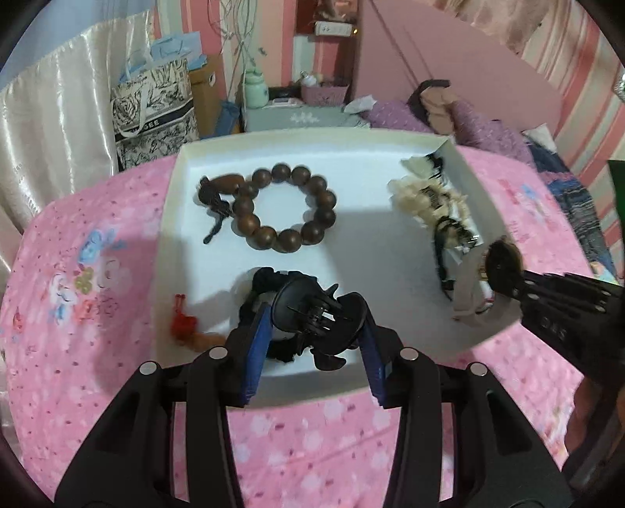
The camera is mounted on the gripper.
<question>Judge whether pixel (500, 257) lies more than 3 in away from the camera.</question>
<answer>yes</answer>
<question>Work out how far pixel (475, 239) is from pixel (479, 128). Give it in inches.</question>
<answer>32.1 in</answer>
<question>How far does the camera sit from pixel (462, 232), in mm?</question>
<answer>189 mm</answer>
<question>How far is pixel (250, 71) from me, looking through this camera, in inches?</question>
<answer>30.1 in</answer>
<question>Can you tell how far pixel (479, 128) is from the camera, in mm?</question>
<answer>668 mm</answer>
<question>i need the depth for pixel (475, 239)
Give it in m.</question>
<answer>0.192 m</answer>
